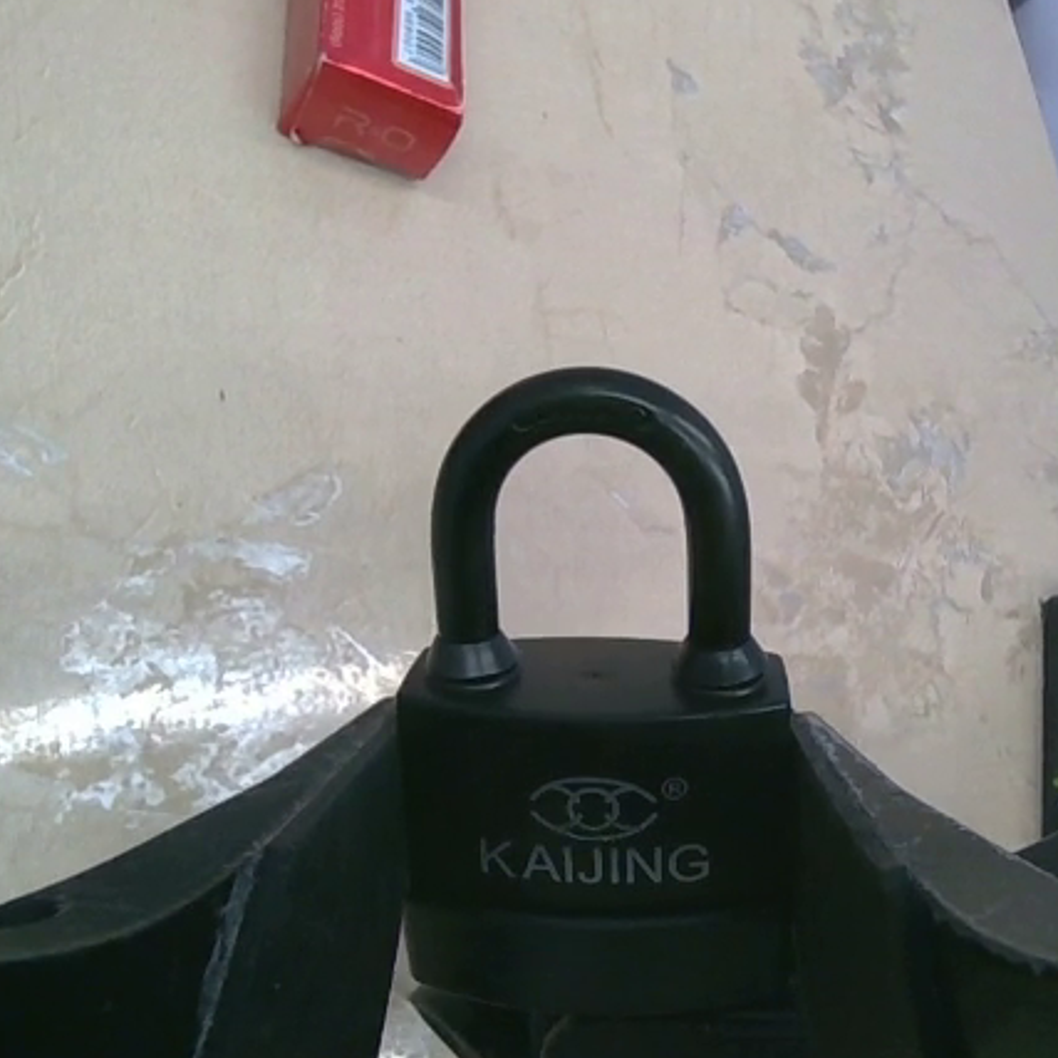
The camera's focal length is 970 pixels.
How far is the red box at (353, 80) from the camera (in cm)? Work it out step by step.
Actual span ≈ 5.7 cm
Edge pixels: (283, 80), (462, 80)
Apparent span = 462 − 283 = 179 px
Depth = focal length × actual span ÷ apparent span = 970 × 5.7 ÷ 179 = 30.9 cm
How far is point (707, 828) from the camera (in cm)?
12.5
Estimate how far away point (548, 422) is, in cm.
12.7
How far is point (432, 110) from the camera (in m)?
0.304
